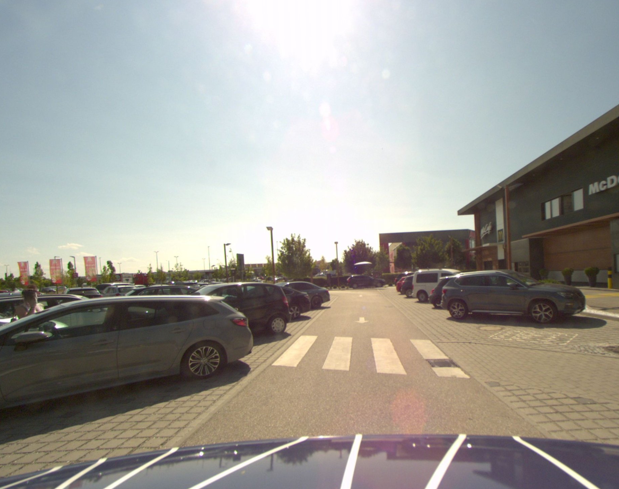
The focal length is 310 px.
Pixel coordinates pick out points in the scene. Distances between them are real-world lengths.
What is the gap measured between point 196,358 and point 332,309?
457 inches

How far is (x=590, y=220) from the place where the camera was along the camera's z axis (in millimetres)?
15336

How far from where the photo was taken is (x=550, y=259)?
21.2 m

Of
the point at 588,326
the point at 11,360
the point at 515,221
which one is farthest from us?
the point at 515,221

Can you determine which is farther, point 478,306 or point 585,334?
point 478,306

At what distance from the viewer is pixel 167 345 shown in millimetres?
4997

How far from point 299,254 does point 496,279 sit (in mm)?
18225

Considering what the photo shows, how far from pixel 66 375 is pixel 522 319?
1106cm

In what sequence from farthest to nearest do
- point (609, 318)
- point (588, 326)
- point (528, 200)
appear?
point (528, 200) > point (609, 318) > point (588, 326)

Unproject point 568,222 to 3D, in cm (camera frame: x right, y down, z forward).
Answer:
(1833, -162, 1938)

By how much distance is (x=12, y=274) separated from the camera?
203ft

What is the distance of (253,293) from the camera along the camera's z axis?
10.2 metres

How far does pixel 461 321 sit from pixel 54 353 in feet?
32.6

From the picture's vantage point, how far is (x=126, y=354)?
185 inches

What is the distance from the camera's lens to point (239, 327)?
18.7 ft

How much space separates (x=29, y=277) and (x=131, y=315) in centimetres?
7155

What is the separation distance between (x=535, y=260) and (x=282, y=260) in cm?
2048

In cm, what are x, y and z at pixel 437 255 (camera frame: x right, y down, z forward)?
(1801, 155, 4053)

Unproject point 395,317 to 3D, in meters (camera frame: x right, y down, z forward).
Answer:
(3.56, 3.01, 11.93)

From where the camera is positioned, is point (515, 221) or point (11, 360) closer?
point (11, 360)

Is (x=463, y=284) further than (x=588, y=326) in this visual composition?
Yes

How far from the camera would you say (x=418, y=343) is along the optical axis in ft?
24.5

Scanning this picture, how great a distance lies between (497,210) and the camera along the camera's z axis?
30.5 m
